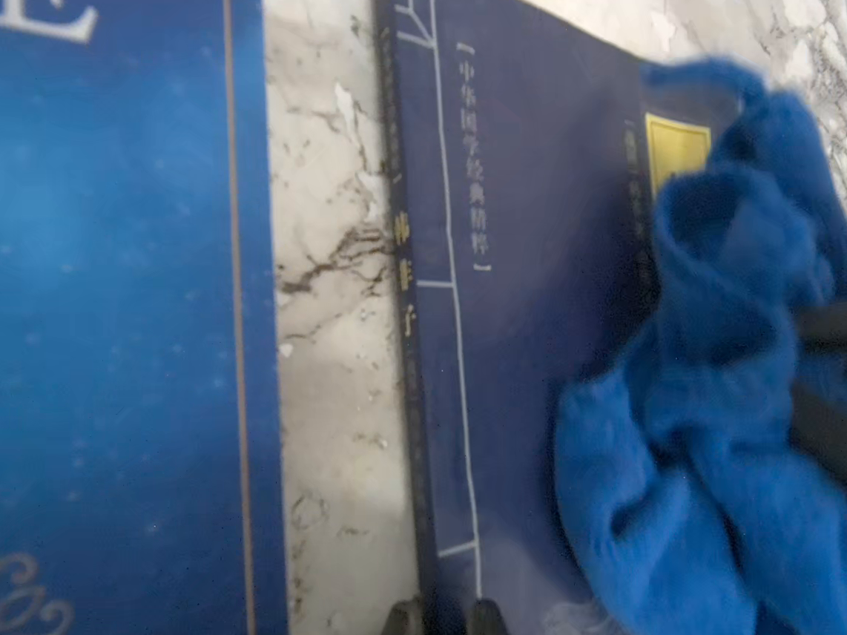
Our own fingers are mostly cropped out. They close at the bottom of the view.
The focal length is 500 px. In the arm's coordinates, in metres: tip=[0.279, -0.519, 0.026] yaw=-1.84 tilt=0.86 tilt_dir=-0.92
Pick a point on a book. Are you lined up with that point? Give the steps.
Book: at (530, 316)
Where the gripper would land if it went straight down: (430, 618)
Gap right in the image ~ 0.021 m
Gap up in the image ~ 0.056 m
Image right, in the arm's axes = (cos(yaw), sin(yaw)) = (cos(-1.84), sin(-1.84)) = (-0.266, -0.964)
Image up, in the arm's axes = (-sin(yaw), cos(yaw)) = (0.964, -0.266)
Move = gap right * image right + gap up * image up = 0.021 * (-0.266, -0.964) + 0.056 * (0.964, -0.266) = (0.048, -0.035) m
Goal = tip + move = (0.279, -0.519) + (0.048, -0.035) = (0.327, -0.554) m
Distance to move = sqrt(0.048**2 + (-0.035)**2) = 0.059 m
Lined up (within 0.02 m)? 0.059 >= 0.02, so no
